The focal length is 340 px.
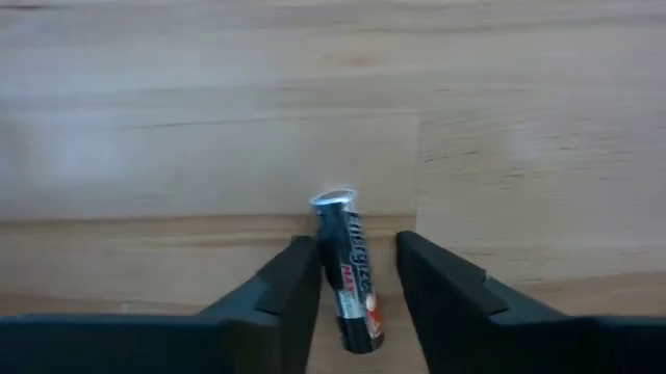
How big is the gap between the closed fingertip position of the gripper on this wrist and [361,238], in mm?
23

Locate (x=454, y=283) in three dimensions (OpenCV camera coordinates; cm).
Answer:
(2.5, 2.0, 7.1)

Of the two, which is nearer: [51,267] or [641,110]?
[641,110]

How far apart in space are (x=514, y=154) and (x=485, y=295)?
0.04 metres

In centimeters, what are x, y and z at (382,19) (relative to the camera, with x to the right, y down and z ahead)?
(1.2, -4.2, 8.3)

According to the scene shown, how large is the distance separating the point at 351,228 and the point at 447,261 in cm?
2.5

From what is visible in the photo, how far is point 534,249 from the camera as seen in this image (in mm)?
93

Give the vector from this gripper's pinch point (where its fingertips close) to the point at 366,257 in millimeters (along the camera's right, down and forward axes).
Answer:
(-2, -2, -22)

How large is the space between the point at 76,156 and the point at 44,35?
3.2 centimetres

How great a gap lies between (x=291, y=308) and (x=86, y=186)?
77mm

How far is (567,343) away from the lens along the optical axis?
42 mm

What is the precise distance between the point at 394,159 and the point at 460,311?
0.133 feet

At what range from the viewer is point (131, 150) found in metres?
0.09

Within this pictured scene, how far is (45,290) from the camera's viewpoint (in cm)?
10.6

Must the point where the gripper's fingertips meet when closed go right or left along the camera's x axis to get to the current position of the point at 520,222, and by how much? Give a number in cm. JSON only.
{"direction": "right", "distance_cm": 4.1}

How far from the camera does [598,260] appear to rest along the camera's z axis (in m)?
0.09

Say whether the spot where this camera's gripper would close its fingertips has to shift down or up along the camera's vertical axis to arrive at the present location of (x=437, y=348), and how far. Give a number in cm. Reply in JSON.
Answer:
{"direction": "down", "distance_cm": 1.8}

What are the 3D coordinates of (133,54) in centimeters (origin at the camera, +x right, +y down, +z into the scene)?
(-5.4, -3.6, 8.9)

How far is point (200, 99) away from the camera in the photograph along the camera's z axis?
9.0 centimetres

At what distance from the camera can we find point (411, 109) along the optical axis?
0.285 feet

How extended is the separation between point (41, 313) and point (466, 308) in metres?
0.13

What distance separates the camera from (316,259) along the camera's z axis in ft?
0.29

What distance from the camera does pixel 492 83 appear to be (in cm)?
8.4
